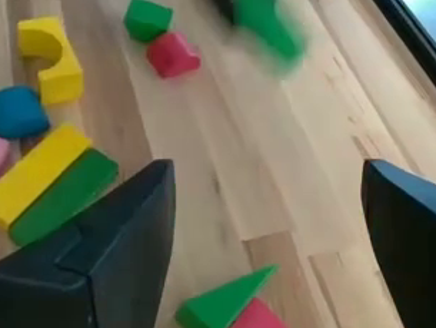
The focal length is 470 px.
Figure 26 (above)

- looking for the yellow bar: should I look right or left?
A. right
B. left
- B
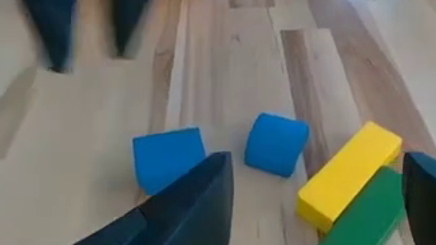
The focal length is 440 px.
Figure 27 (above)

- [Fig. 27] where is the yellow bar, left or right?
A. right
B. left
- A
